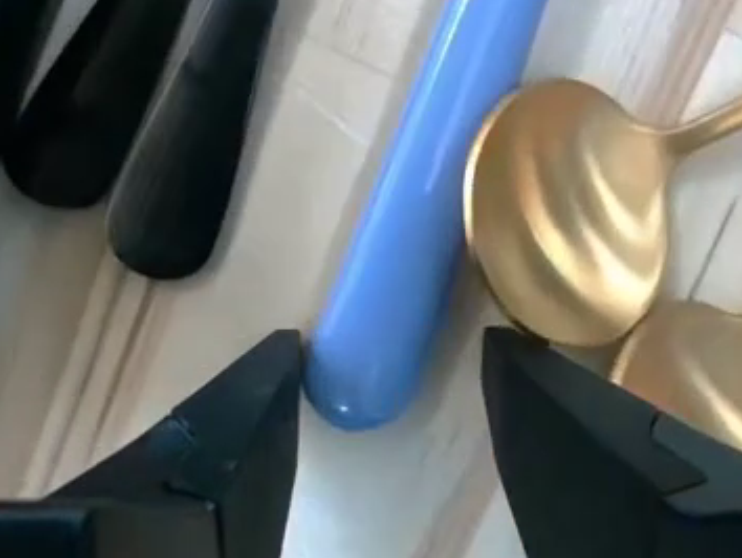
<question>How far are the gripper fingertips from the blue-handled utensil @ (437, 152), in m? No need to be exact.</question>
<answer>0.03</answer>
